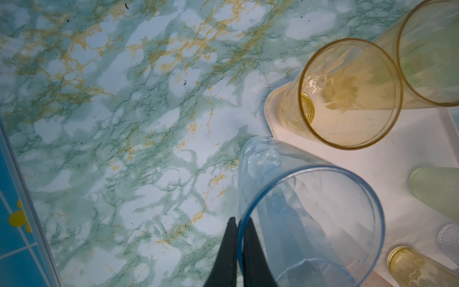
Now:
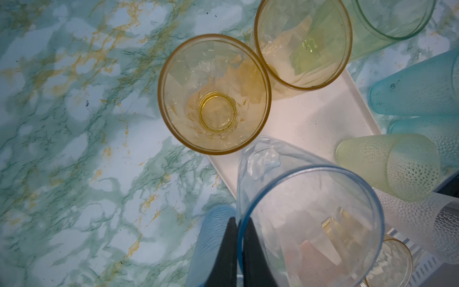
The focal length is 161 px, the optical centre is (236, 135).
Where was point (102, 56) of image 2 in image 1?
[204, 44]
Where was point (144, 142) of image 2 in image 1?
[224, 125]
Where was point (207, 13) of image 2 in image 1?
[301, 17]
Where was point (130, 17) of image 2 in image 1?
[233, 13]
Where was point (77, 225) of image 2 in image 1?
[158, 184]
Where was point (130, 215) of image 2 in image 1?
[200, 187]
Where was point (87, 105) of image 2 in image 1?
[184, 84]
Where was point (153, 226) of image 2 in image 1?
[217, 202]
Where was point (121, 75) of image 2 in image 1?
[216, 63]
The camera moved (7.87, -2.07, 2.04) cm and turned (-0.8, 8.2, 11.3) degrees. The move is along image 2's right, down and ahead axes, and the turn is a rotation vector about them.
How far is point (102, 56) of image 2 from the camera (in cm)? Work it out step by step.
Same point in image 1: (204, 44)
Lens distortion: small, but non-square pixels can throw off triangulation
Depth by eye ~ 23.5 cm
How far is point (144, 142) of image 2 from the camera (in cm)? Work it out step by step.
Same point in image 1: (224, 125)
Lens distortion: small
Without the rotation = (224, 125) rotated by (0.8, -8.2, -11.3) degrees = (199, 127)
Disparity in x = 199 - 144 = 55 px
Pixels from centre = 199 - 236 = -37 px
Depth = (focal length * move right - pixels from centre * move ahead) / disparity = (161 * 7.87 - (-37) * 2.04) / 55 = (1267.07 - (-75.48)) / 55 = 1342.55 / 55 = 24.4 cm
